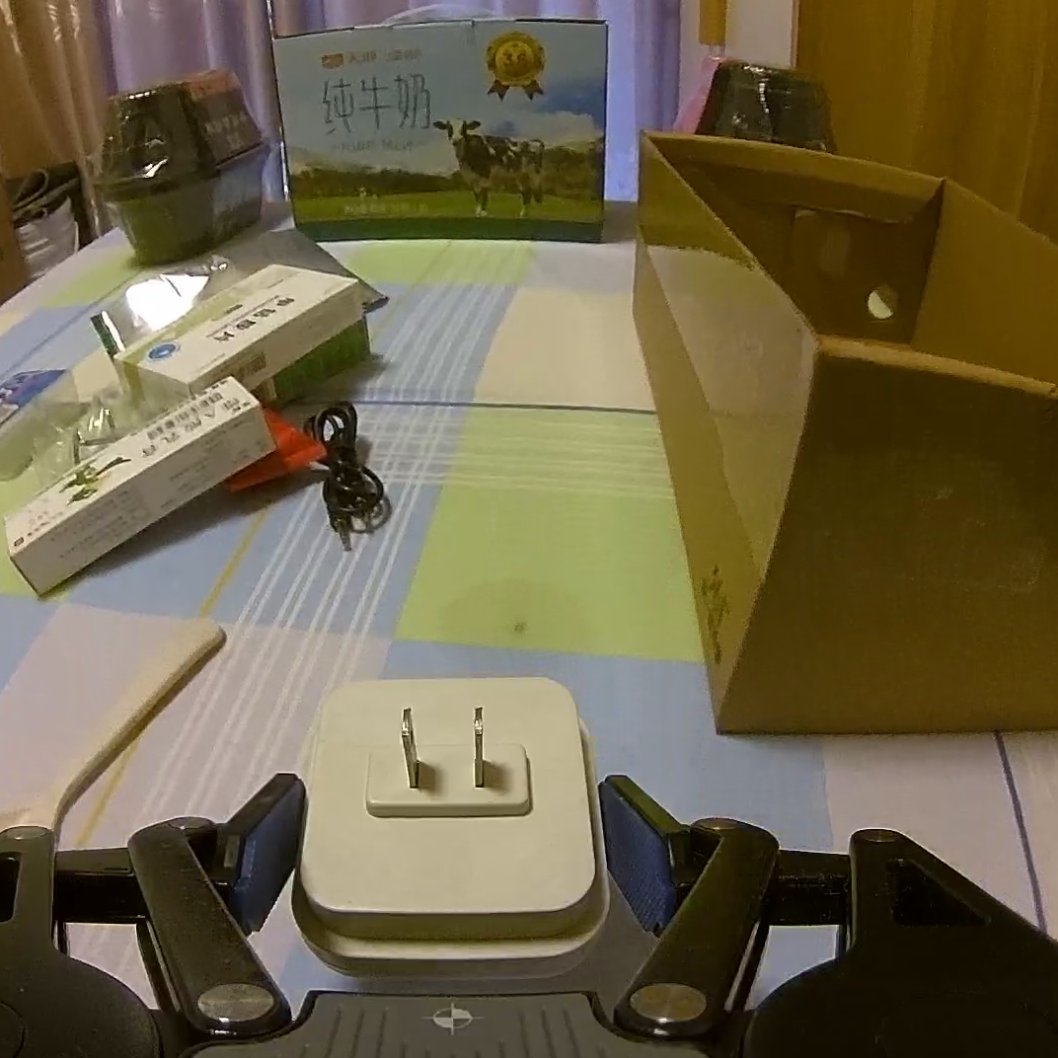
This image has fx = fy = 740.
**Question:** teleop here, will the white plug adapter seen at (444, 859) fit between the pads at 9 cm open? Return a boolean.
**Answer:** true

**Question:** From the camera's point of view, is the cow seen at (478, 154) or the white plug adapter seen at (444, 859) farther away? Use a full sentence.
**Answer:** Measured from the camera, the farther of the white plug adapter seen at (444, 859) and the cow seen at (478, 154) is the cow.

